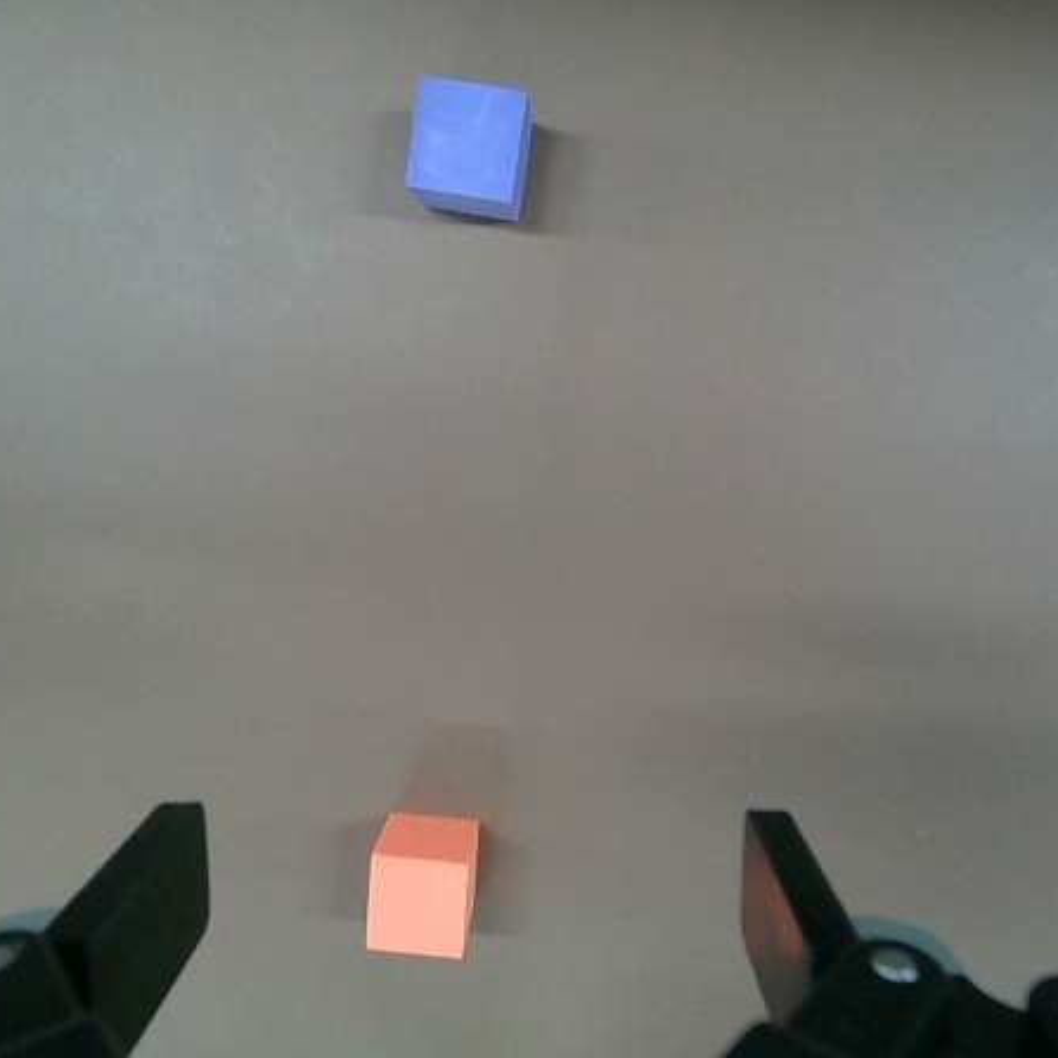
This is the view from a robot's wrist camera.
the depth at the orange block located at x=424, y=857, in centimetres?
56.0 cm
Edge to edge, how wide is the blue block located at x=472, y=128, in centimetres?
6.4 cm
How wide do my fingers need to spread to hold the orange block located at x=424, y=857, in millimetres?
63 mm
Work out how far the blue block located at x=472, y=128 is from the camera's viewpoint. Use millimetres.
500 mm
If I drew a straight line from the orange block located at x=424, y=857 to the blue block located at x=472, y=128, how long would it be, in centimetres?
42.9 cm
